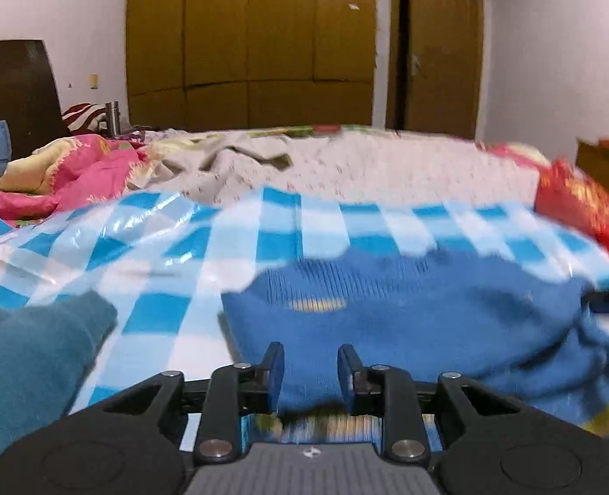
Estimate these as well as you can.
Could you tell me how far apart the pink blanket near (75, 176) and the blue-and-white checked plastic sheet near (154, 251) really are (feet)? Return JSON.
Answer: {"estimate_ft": 1.5}
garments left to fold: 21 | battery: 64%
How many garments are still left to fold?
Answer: 21 garments
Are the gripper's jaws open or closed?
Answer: They are open.
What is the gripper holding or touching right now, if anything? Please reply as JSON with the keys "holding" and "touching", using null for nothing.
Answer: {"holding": null, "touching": null}
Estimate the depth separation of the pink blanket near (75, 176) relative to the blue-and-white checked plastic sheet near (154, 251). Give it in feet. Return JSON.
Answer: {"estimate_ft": 0.8}
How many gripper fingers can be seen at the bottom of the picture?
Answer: There are two gripper fingers in view.
